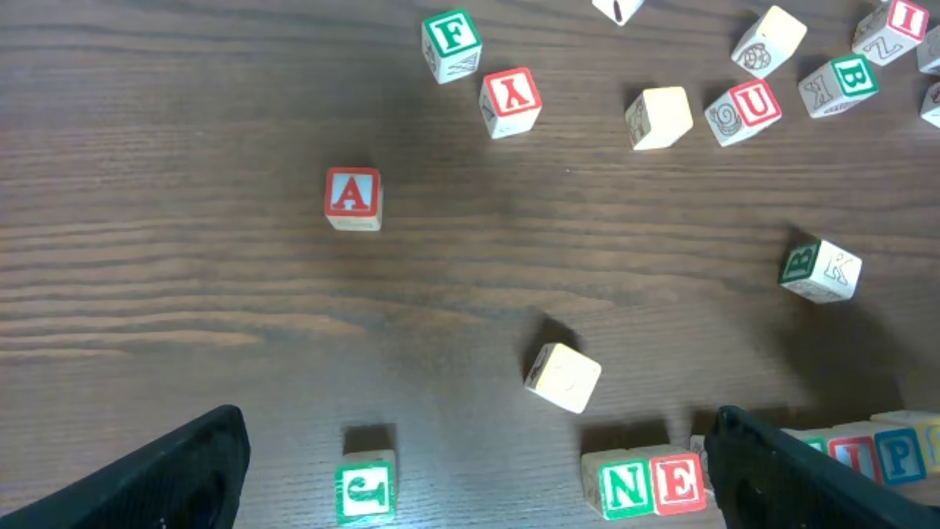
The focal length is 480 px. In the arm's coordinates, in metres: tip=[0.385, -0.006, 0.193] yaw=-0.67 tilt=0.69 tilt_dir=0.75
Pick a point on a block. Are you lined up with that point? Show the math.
Block: at (563, 376)
Where the gripper would land if it went straight down: (429, 393)
Offset right in the image ≈ 0.074 m
Offset up in the image ≈ 0.011 m
Image right, in the arm's axes = (cos(yaw), sin(yaw)) = (cos(-0.67), sin(-0.67)) = (0.784, -0.621)
Image up, in the arm's axes = (-sin(yaw), cos(yaw)) = (0.621, 0.784)
Move = offset right * image right + offset up * image up = 0.074 * (0.784, -0.621) + 0.011 * (0.621, 0.784) = (0.065, -0.037) m
New position = tip + move = (0.385, -0.006) + (0.065, -0.037) = (0.450, -0.043) m
Length of the move = sqrt(0.065^2 + (-0.037)^2) = 0.075 m
Lined up (within 0.02 m)? 0.075 >= 0.02, so no
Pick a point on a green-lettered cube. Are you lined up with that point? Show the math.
Green-lettered cube: at (820, 272)
Where the gripper would land if it went straight down: (429, 393)
Offset right in the image ≈ 0.244 m
Offset up in the image ≈ 0.077 m
Image right, in the arm's axes = (cos(yaw), sin(yaw)) = (cos(-0.67), sin(-0.67)) = (0.784, -0.621)
Image up, in the arm's axes = (-sin(yaw), cos(yaw)) = (0.621, 0.784)
Move = offset right * image right + offset up * image up = 0.244 * (0.784, -0.621) + 0.077 * (0.621, 0.784) = (0.239, -0.091) m
New position = tip + move = (0.385, -0.006) + (0.239, -0.091) = (0.624, -0.097) m
Length of the move = sqrt(0.239^2 + (-0.091)^2) = 0.256 m
Lined up (within 0.02 m)? 0.256 >= 0.02, so no
